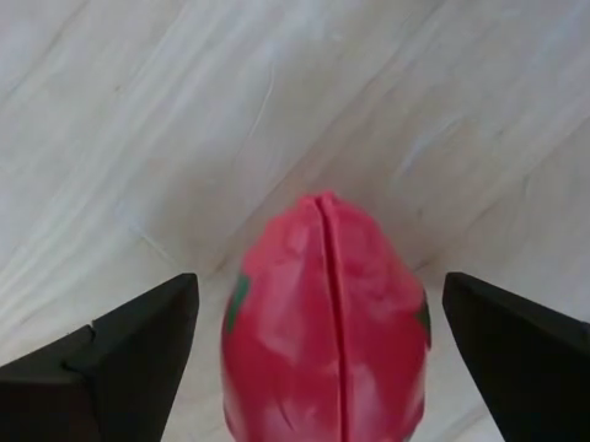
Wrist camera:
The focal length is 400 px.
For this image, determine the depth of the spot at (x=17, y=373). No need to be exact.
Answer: 6 cm
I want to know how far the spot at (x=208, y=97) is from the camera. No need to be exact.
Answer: 11 cm
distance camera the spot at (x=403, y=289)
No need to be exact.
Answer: 9 cm
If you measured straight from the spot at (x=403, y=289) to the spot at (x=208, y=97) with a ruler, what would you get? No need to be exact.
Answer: 7 cm
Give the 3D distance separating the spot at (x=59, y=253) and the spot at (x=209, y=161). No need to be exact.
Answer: 6 cm
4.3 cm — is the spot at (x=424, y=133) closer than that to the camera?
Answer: no
